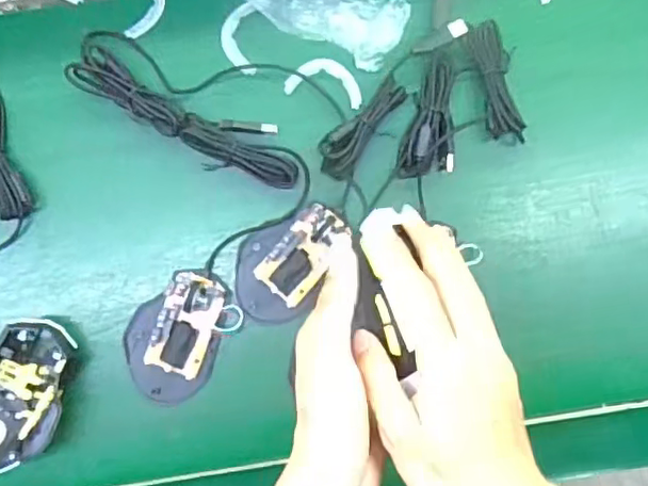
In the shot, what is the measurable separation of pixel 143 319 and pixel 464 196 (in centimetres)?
28.1

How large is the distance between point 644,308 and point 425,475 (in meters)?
0.315

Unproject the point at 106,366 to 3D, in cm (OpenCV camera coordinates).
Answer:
(-18.1, 10.2, 54.0)

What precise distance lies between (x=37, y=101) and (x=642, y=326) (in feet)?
1.763

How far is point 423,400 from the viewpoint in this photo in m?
0.334

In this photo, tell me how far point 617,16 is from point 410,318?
0.354 m

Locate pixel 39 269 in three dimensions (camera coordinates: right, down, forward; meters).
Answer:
(-0.233, 0.021, 0.533)

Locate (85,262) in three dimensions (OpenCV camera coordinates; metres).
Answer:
(-0.197, 0.016, 0.537)

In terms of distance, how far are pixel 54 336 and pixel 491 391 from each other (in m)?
0.343

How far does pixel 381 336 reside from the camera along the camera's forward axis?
357 millimetres

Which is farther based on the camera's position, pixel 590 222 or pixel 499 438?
pixel 590 222

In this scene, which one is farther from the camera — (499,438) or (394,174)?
(394,174)

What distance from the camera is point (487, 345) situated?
0.348 metres

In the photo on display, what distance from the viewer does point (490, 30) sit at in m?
0.526

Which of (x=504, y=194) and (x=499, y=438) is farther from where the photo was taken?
(x=504, y=194)

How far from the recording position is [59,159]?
54.1 cm

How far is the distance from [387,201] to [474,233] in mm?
77

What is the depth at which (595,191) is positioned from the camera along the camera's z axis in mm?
538

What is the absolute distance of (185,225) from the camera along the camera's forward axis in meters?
0.547

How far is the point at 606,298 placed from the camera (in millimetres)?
543

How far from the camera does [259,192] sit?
1.764 feet
